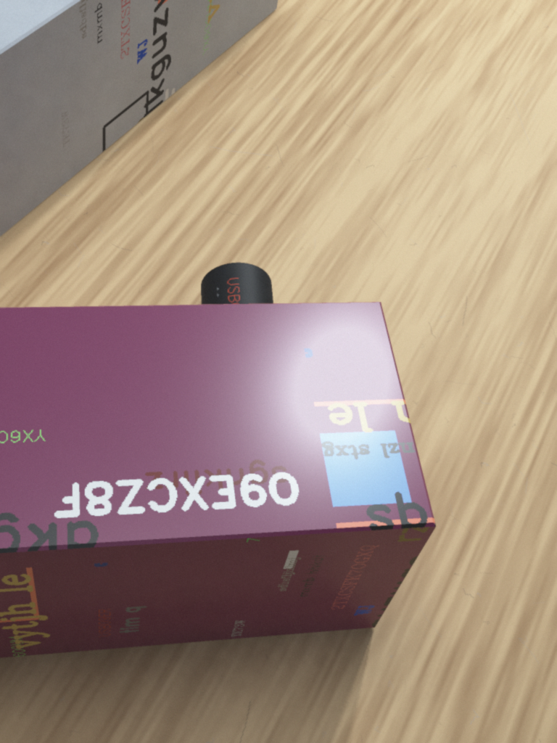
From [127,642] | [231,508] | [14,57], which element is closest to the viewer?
[231,508]

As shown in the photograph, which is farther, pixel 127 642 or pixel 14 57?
pixel 14 57

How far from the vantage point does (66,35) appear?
0.34 m

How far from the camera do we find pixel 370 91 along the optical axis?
0.46 m

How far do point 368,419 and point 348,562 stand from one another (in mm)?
38

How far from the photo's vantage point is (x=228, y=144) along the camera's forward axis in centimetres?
42.0

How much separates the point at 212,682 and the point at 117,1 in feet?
0.79

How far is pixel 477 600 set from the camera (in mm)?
313

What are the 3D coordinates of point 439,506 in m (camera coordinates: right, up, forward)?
(0.054, -0.046, 0.331)

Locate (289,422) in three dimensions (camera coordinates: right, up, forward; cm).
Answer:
(0.3, -1.3, 25.6)

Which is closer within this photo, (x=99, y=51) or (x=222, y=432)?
(x=222, y=432)

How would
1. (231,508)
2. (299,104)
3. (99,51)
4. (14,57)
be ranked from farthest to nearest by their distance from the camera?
(299,104)
(99,51)
(14,57)
(231,508)

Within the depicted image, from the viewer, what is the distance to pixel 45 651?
0.28m

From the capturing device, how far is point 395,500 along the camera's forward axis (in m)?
0.25

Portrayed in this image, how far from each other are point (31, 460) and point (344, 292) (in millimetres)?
174

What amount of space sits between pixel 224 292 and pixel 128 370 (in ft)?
0.29

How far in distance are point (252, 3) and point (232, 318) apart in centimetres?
23.8

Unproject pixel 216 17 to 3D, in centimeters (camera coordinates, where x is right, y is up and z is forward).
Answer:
(-2.7, 15.6, 43.0)

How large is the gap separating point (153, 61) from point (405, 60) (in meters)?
0.13

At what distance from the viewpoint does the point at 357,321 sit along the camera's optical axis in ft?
0.92

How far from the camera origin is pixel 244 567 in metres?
0.25

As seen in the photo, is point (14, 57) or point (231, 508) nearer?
point (231, 508)

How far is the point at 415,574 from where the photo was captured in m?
0.32
